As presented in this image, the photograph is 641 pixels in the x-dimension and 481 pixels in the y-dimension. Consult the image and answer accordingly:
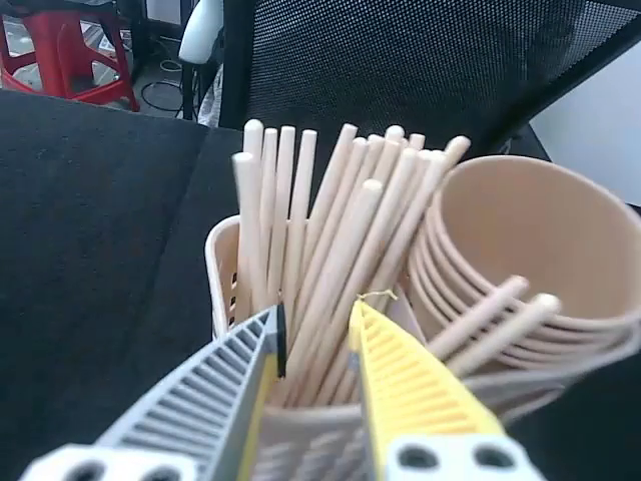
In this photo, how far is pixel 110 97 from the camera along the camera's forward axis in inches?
60.83

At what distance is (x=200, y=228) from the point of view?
36.5cm

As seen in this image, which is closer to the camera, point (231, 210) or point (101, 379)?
point (101, 379)

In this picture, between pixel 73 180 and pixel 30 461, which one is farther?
pixel 73 180

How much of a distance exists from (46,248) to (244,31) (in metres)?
0.32

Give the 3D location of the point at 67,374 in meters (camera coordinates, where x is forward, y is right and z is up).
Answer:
(0.273, -0.145, -0.083)

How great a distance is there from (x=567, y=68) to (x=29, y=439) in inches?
25.93

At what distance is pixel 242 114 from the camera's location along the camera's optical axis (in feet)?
1.96

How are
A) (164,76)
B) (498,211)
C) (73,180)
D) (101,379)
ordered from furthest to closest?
(164,76)
(73,180)
(101,379)
(498,211)

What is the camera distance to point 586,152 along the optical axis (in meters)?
1.09

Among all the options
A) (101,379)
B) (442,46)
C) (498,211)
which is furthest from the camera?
(442,46)

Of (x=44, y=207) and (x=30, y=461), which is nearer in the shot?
(x=30, y=461)

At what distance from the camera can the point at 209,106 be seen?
72.3cm

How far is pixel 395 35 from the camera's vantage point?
507mm

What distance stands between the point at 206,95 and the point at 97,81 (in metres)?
1.13

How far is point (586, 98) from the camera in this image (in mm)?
1103

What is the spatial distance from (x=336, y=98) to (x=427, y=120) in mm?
136

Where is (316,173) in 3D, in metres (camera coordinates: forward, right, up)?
(0.439, 0.007, 0.060)

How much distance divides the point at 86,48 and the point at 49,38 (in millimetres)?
307

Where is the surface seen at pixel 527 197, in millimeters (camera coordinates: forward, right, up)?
(190, 91, 16)

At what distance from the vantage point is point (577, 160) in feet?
3.68

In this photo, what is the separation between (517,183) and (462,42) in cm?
39.1

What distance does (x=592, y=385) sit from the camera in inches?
13.32
